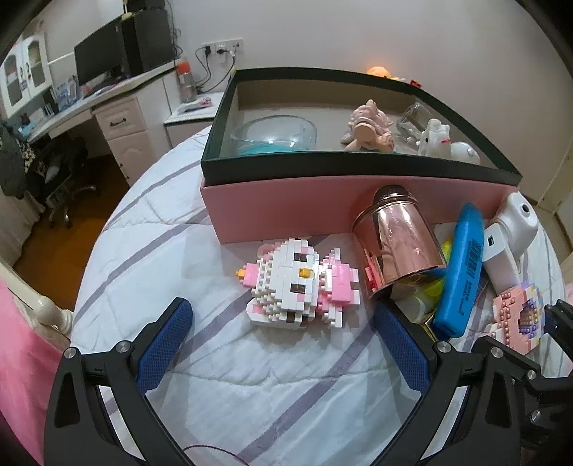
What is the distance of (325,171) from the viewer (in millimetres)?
103

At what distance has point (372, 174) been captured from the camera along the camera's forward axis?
10.6cm

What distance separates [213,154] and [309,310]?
3.61 inches

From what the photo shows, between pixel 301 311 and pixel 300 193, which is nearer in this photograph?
pixel 301 311

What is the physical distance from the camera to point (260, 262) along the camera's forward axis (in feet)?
0.344

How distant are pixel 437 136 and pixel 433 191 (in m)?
0.083

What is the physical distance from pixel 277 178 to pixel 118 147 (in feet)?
3.949

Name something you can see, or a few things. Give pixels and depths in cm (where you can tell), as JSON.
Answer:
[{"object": "glass bowl", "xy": [276, 134]}, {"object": "rose-gold cup", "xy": [398, 240], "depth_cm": 9.5}, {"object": "white-and-pink brick cat", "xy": [294, 283], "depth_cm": 9.4}, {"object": "desk", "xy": [107, 108]}, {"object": "pink box", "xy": [287, 204], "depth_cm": 11.6}]

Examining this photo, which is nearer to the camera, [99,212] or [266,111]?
[266,111]

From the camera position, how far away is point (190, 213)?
14.8 cm

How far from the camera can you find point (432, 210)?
132 millimetres

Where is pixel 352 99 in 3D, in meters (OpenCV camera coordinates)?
(0.104, -0.199, 0.267)

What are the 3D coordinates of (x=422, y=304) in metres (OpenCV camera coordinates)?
(0.085, 0.041, 0.108)

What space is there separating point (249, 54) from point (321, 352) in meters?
1.381

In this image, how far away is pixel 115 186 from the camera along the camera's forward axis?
50.35 inches

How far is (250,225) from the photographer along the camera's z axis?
12.4 centimetres

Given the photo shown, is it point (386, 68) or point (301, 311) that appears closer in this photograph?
point (301, 311)

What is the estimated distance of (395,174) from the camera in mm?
106
